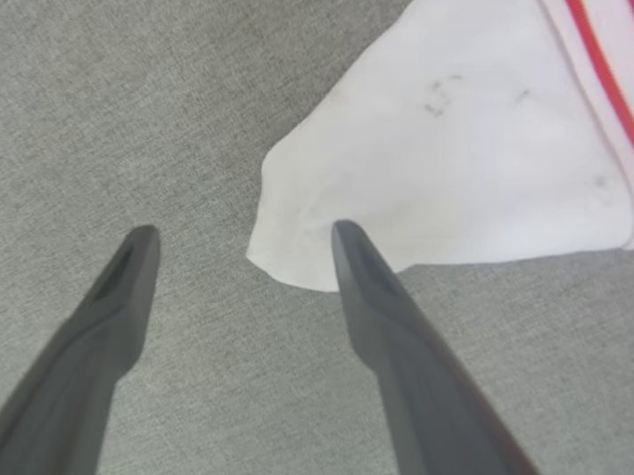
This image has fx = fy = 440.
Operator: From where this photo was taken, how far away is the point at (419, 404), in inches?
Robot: 2.7in
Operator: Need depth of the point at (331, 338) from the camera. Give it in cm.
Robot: 16.4cm
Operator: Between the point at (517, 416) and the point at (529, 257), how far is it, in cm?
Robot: 6.4cm
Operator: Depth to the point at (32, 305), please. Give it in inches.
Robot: 6.4in
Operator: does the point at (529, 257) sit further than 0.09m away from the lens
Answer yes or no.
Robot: yes
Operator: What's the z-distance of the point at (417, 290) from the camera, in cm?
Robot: 16.0cm
